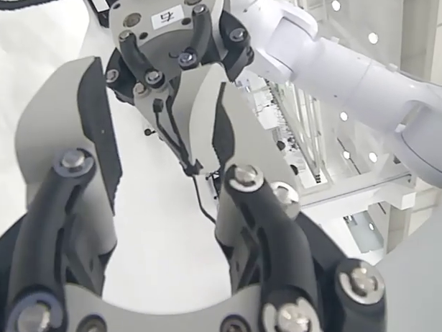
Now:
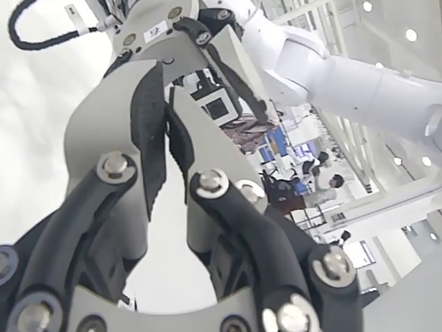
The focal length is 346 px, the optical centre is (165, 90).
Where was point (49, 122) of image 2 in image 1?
[15, 90]
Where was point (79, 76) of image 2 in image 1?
[51, 45]
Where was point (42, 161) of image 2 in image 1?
[5, 131]
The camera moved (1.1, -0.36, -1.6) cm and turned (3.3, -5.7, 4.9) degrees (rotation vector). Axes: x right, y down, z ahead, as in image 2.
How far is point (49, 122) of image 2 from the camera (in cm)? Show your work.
In image 1: (15, 90)
Lens distortion: small
Corrected for the turn = (15, 90) rotated by (-3.3, 5.7, -4.9) degrees = (55, 121)
Shift in x = 55 - 49 = 6 px, too small to triangulate
Estimated depth ≈ 40.3 cm
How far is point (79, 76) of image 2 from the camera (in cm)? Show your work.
In image 1: (51, 45)
Lens distortion: small
Corrected for the turn = (51, 45) rotated by (-3.3, 5.7, -4.9) degrees = (86, 74)
Shift in x = 86 - 79 = 7 px, too small to triangulate
Estimated depth ≈ 51.9 cm
